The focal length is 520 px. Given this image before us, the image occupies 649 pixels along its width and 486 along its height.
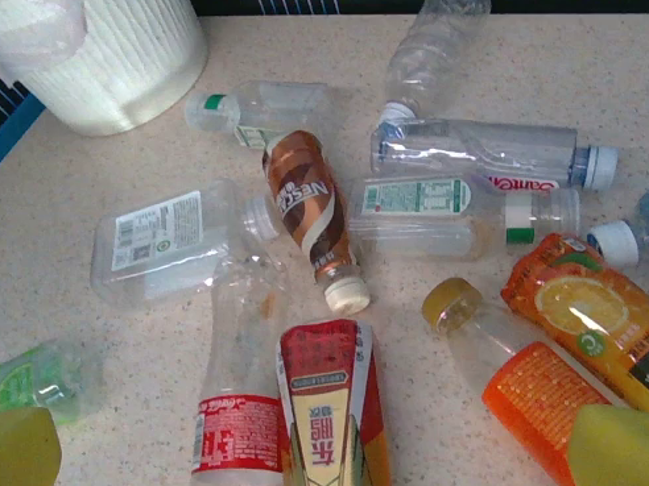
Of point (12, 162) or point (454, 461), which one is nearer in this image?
point (454, 461)

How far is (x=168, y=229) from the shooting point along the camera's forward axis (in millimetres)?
440

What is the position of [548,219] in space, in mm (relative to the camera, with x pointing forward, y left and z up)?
(362, -154, 16)

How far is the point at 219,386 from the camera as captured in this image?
338mm

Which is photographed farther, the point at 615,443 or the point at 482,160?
the point at 482,160

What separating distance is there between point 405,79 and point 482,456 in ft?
1.040

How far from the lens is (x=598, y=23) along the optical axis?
0.509 metres

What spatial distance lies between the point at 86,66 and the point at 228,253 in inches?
9.88

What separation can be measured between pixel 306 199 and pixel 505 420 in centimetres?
21.3

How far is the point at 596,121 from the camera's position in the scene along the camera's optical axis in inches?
17.53

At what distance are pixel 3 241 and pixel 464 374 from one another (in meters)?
0.520

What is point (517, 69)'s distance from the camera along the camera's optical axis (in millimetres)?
504

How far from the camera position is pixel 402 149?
1.403 feet

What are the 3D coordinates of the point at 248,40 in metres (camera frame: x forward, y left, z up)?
(0.656, 0.098, 0.261)

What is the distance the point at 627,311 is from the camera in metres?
0.295

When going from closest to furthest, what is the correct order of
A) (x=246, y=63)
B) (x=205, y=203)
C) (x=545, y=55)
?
(x=205, y=203) → (x=545, y=55) → (x=246, y=63)

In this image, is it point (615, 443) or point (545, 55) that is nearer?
point (615, 443)

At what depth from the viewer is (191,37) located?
23.42 inches

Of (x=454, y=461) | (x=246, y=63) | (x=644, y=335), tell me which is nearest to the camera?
(x=644, y=335)

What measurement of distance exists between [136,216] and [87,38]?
179 millimetres

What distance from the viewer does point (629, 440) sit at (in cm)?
7.9

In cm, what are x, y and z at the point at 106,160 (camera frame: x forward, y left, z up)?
(60.0, 25.9, 9.9)

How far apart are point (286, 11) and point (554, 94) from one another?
1.202 ft
